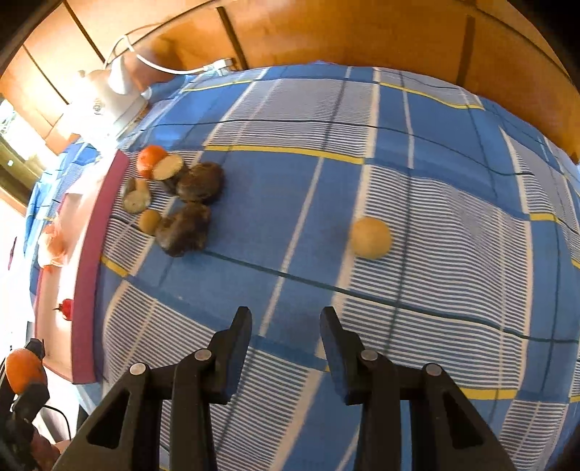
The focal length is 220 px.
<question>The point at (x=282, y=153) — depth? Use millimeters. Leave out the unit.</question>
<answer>186</answer>
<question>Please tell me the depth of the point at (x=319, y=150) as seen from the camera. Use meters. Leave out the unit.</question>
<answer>0.178</answer>
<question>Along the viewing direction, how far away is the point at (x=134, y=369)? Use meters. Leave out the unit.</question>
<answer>0.060</answer>
